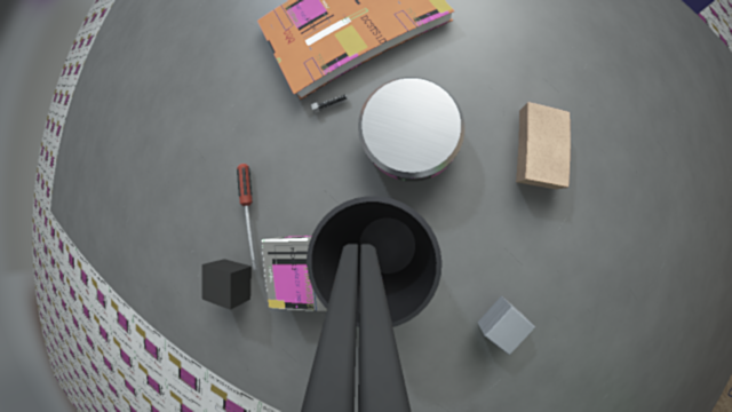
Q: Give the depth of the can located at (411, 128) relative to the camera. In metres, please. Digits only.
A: 0.207
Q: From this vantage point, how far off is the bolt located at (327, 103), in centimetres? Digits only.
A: 24.8
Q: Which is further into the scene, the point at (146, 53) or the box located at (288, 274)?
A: point at (146, 53)
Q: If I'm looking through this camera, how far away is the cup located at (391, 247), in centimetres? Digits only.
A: 23.9
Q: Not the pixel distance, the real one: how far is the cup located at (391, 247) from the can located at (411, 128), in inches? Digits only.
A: 4.0
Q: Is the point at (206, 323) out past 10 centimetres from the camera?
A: yes
